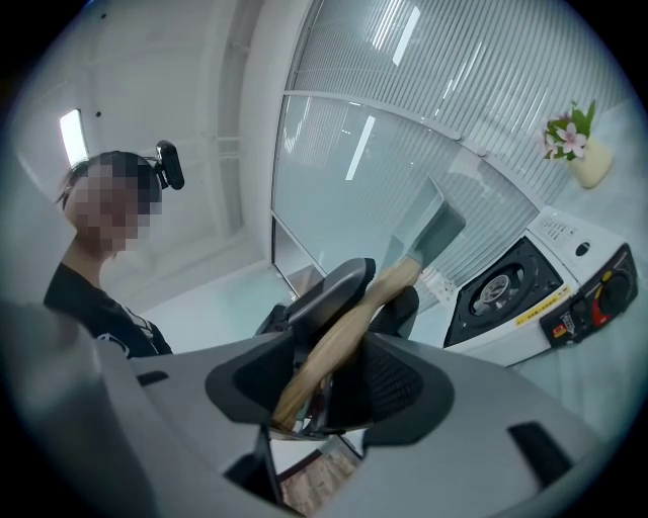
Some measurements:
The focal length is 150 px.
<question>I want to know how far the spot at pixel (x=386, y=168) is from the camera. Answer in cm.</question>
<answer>58.4 centimetres</answer>
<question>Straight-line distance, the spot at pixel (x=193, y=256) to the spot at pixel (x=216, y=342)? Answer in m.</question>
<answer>1.424 metres</answer>
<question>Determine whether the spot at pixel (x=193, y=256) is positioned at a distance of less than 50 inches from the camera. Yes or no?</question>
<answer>No</answer>
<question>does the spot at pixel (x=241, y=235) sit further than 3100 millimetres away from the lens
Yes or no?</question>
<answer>No</answer>
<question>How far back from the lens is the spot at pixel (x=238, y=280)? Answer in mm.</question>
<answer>1912 millimetres</answer>
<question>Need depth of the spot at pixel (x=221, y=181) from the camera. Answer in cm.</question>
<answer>172.1 centimetres</answer>
